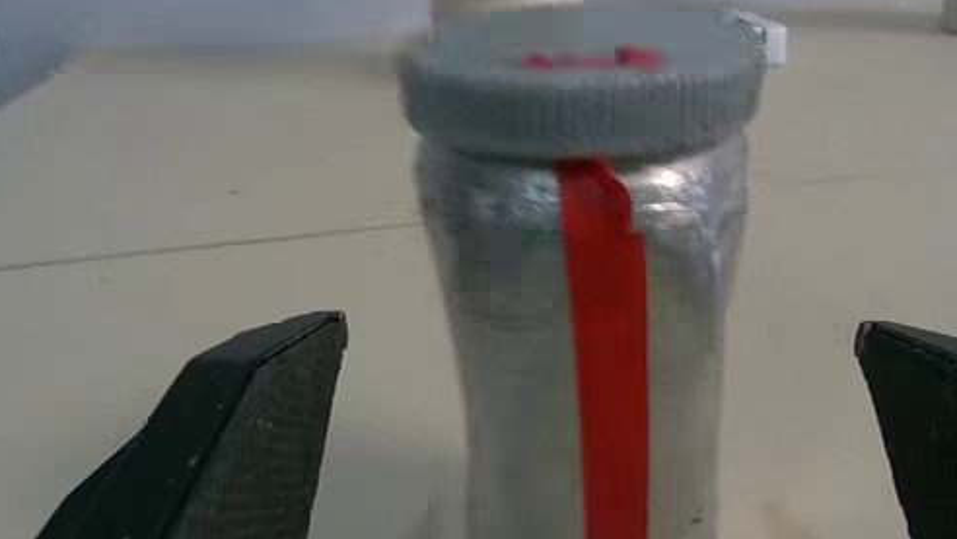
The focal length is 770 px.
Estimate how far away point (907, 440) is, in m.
0.089
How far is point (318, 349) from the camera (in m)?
0.092
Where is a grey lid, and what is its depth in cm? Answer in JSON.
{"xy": [477, 98], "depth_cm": 8.5}
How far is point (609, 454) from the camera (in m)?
0.101
